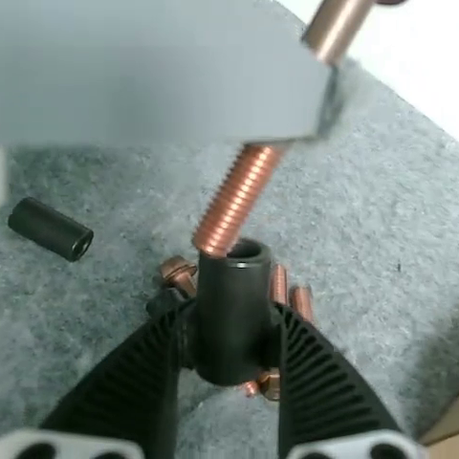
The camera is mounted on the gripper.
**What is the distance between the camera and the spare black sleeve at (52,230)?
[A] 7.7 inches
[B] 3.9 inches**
A

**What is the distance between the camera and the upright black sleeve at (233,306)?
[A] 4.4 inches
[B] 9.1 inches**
A

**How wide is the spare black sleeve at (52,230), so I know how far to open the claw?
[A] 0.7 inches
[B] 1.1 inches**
A

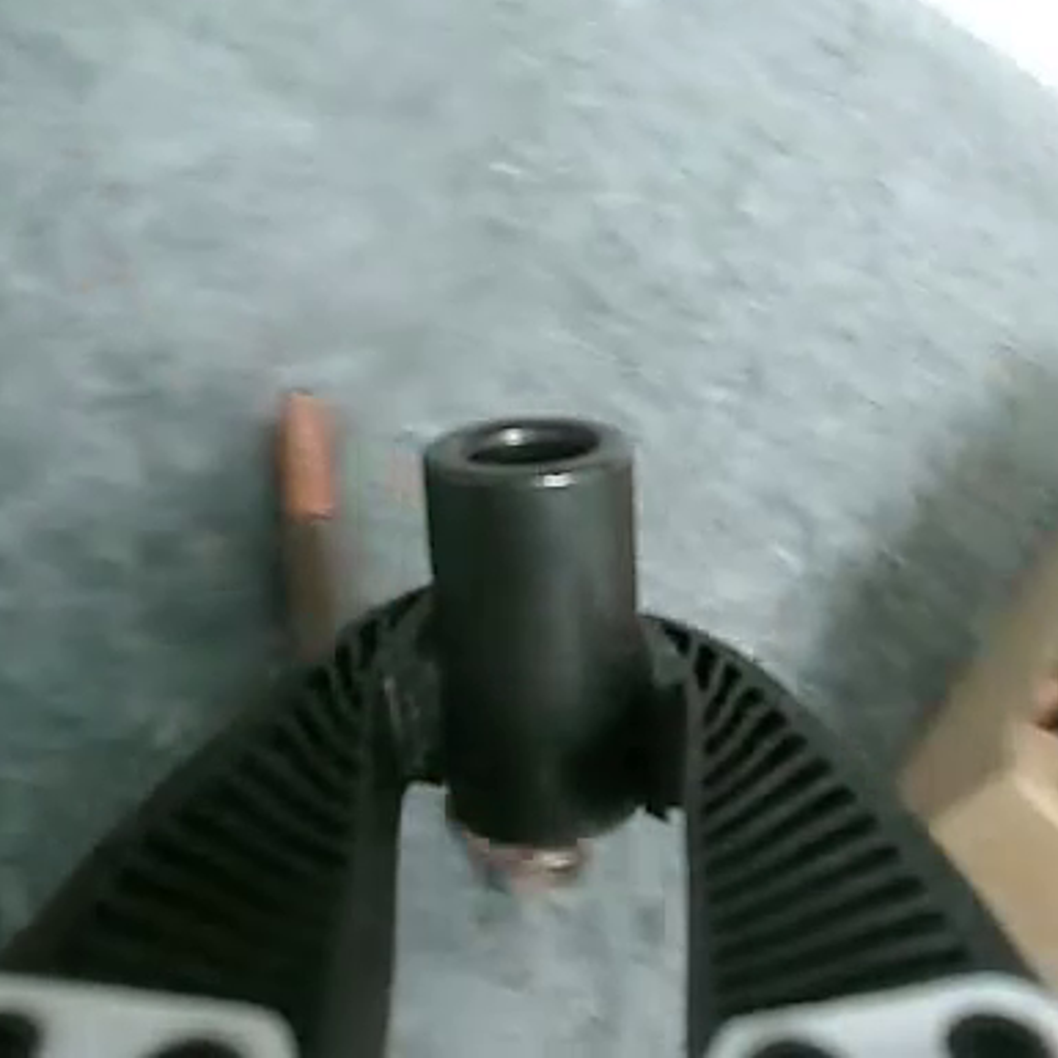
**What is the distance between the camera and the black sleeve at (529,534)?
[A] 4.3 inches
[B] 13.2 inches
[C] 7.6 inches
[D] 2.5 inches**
A

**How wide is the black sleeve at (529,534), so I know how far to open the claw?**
0.8 inches

